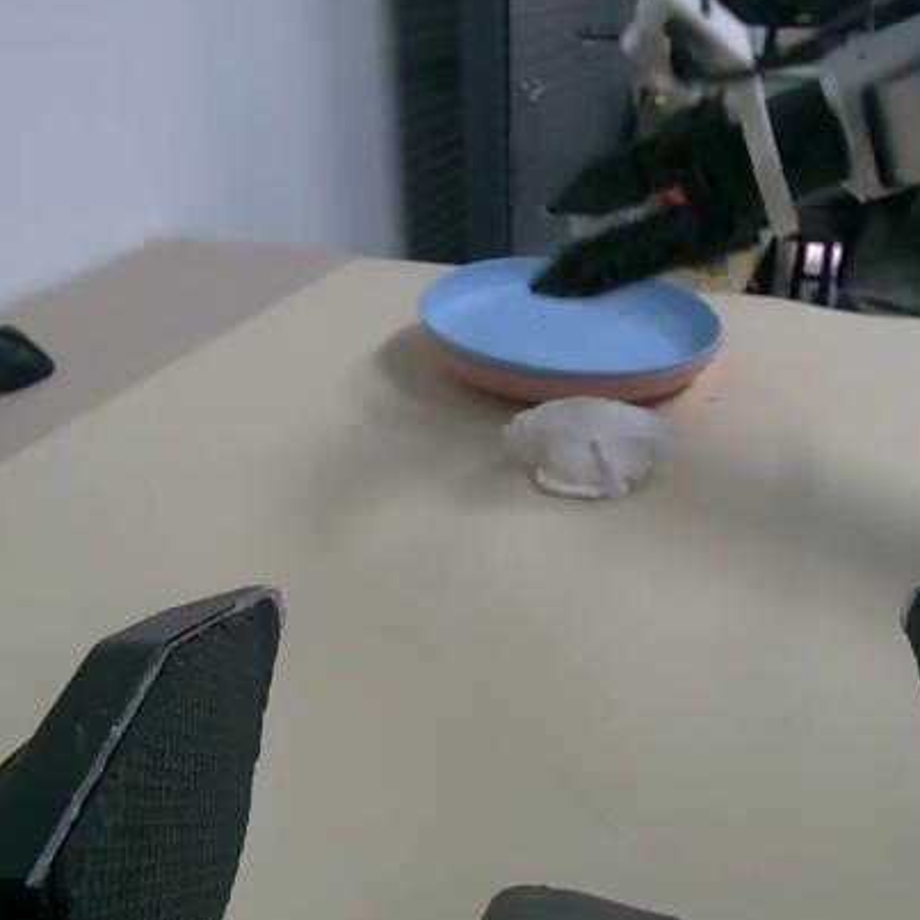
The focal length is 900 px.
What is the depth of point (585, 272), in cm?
39.5
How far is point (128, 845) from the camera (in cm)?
6.6
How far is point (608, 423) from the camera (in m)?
0.44
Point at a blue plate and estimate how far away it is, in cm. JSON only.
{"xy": [654, 327], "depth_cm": 60.2}
